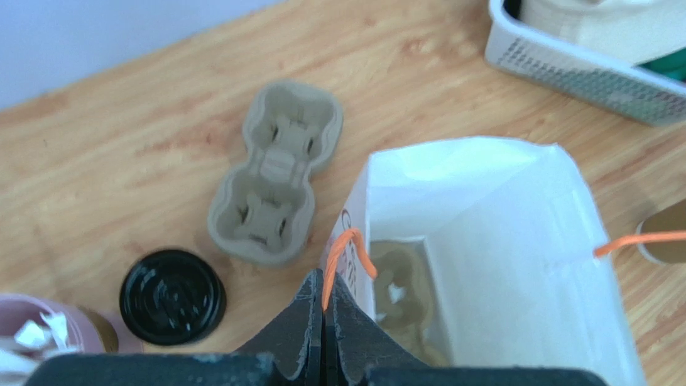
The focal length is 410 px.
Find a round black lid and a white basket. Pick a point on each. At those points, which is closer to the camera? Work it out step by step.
Round black lid: at (173, 295), depth ≈ 38.4 cm
White basket: at (579, 75), depth ≈ 52.0 cm
Comparison: 38.4 < 52.0
Closer to the camera: round black lid
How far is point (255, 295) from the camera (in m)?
0.467
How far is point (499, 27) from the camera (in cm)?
50.6
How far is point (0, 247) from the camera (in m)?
0.455
